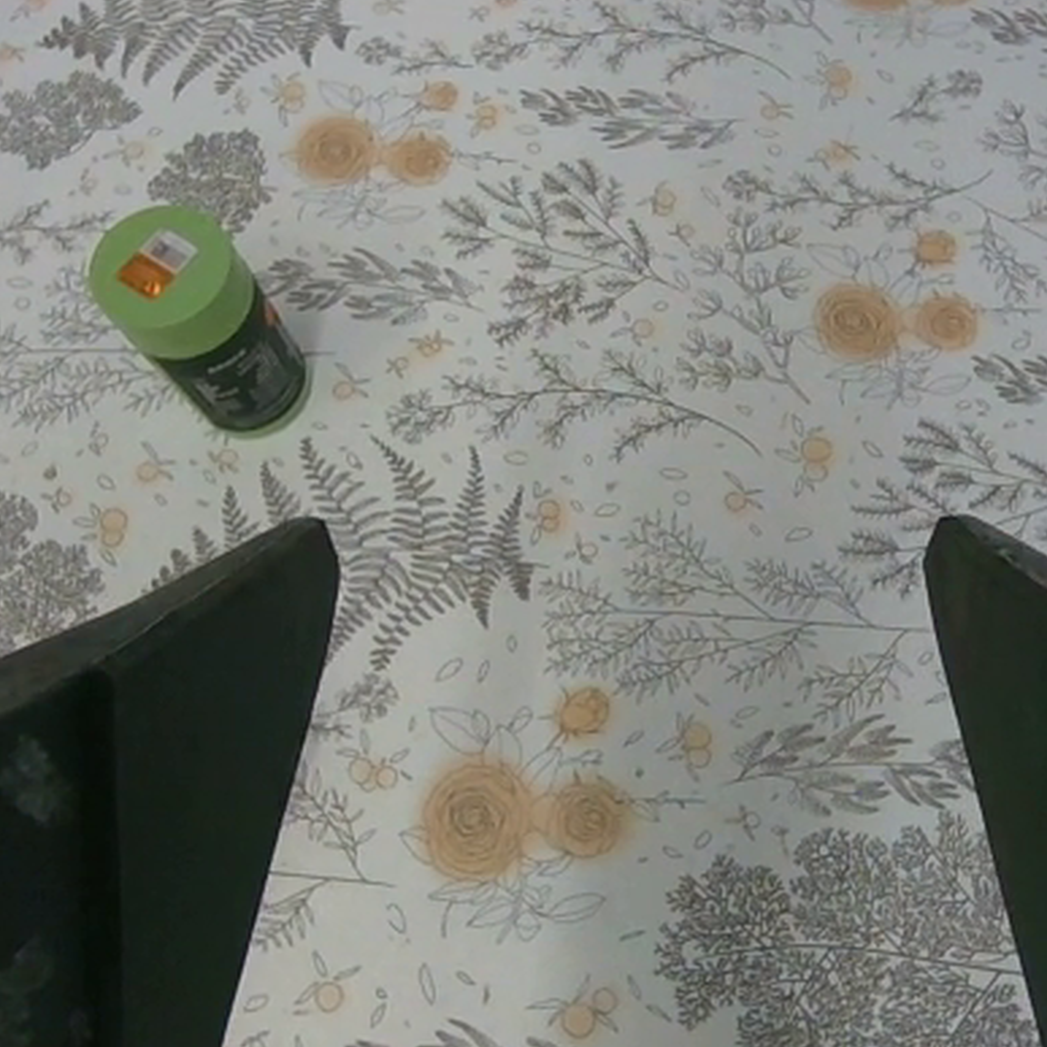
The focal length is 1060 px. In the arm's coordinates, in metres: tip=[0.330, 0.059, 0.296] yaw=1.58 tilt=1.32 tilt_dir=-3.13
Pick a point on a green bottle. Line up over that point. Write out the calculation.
Green bottle: pixel (171, 280)
Spot straight below the gripper: (633, 782)
Offset right in the image: about -0.158 m
Offset up in the image: about 0.152 m
Image right, in the arm's axes = (cos(yaw), sin(yaw)) = (cos(1.58), sin(1.58)) = (-0.009, 1.000)
Image up, in the arm's axes = (-sin(yaw), cos(yaw)) = (-1.000, -0.009)
Move = offset right * image right + offset up * image up = -0.158 * (-0.009, 1.000) + 0.152 * (-1.000, -0.009) = (-0.151, -0.159) m
Goal = tip + move = (0.330, 0.059) + (-0.151, -0.159) = (0.179, -0.100) m
Distance to move = sqrt((-0.151)^2 + (-0.159)^2) = 0.219 m
Lined up already (within 0.02 m)? 0.219 >= 0.02, so no
